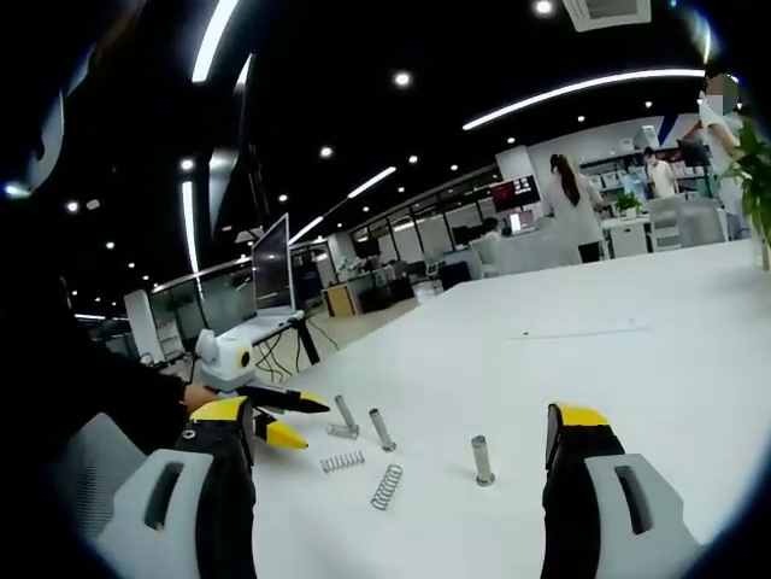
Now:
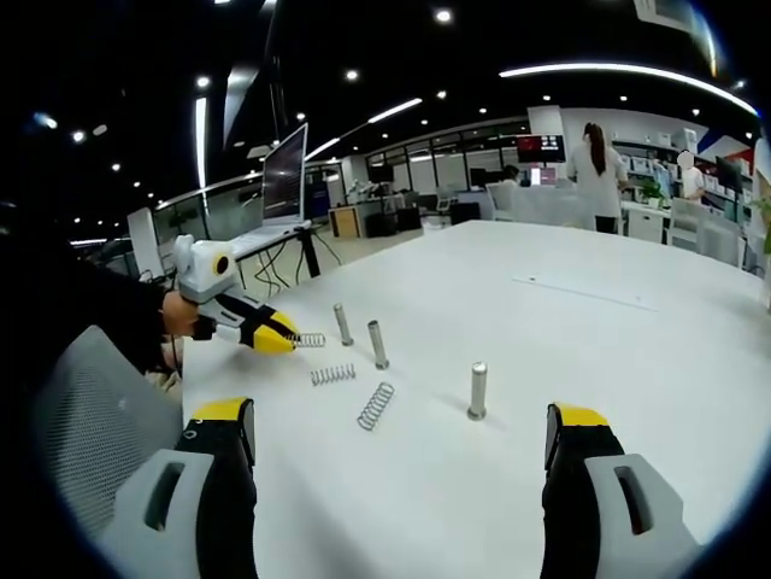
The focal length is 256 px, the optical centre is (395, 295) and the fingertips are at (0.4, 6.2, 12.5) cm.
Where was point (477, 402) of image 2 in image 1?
[484, 470]
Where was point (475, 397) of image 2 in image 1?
[480, 466]
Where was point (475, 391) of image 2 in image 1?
[479, 461]
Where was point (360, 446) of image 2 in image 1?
[377, 525]
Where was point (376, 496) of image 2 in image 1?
[396, 566]
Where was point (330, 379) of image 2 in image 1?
[341, 466]
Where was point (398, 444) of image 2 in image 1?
[412, 519]
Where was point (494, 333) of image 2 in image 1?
[493, 399]
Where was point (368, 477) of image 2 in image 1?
[386, 550]
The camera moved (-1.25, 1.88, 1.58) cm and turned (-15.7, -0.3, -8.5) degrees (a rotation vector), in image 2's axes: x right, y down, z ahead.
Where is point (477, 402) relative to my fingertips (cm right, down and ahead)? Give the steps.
Match in image 1: (484, 470)
Lens distortion: too large to triangulate
Estimated depth ≈ 19.2 cm
Right of the camera ≈ 6.8 cm
Down from the camera ≈ 8.9 cm
Offset = (right, down, depth) − fingertips = (6.8, 8.9, 19.2) − (0.4, 6.2, 12.5) = (6.4, 2.7, 6.7) cm
Between the fingers? no
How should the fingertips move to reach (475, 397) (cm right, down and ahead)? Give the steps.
Match in image 1: (480, 466)
Lens distortion: too large to triangulate
Estimated depth ≈ 19.2 cm
Right of the camera ≈ 6.5 cm
Down from the camera ≈ 8.4 cm
Offset = (right, down, depth) − fingertips = (6.5, 8.4, 19.2) − (0.4, 6.2, 12.5) = (6.1, 2.2, 6.7) cm
Between the fingers? no
